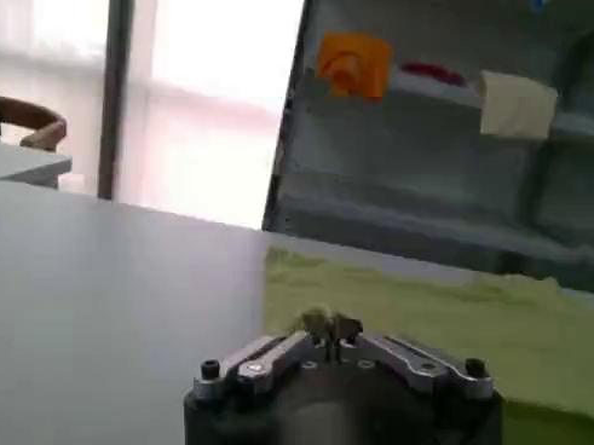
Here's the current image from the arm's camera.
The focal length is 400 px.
[INFO] distance camera to pixel <572, 55>: 1.34 m.
[INFO] depth diff pixel <593, 64> - pixel <338, 71>: 0.30 m.
[INFO] extra camera distance pixel <567, 154> compared to pixel <489, 277>: 0.80 m.
[INFO] distance pixel <272, 29> to pixel <593, 64>: 1.11 m.
[INFO] pixel <272, 29> z distance from camera: 1.49 m.
[INFO] pixel <547, 69> range from camera: 1.38 m.
